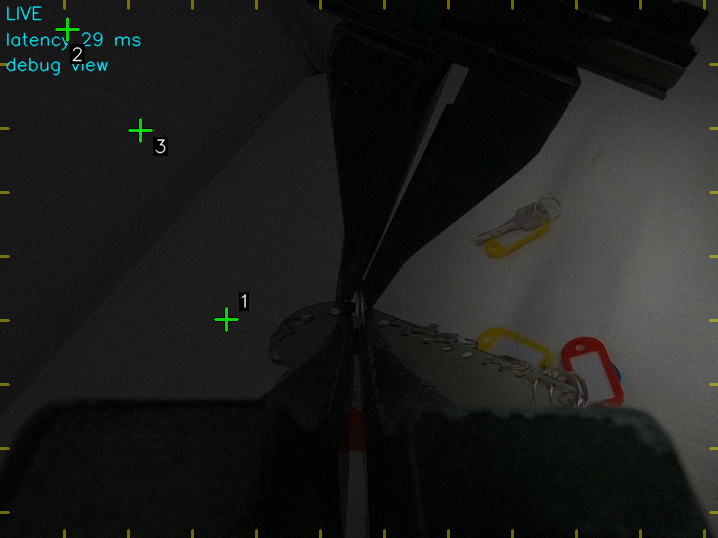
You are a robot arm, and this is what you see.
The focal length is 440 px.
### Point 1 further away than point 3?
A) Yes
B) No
B) No

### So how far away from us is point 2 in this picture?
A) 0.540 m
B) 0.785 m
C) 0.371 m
A) 0.540 m

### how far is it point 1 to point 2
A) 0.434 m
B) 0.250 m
A) 0.434 m

